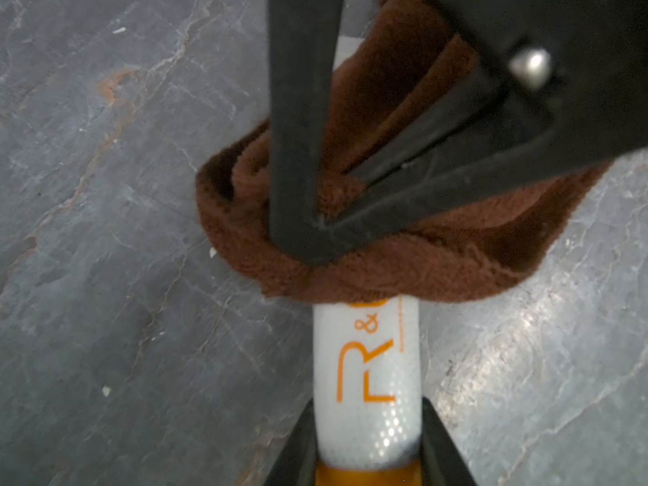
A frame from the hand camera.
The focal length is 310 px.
[INFO] distance from camera to the point at 39,122: 5.9 inches
[INFO] distance from camera to the point at 400,433: 2.8 inches
[INFO] distance from camera to the point at 637,460: 4.0 inches
[INFO] distance from camera to the point at 255,46: 5.7 inches
[INFO] distance from camera to the point at 83,134: 5.8 inches
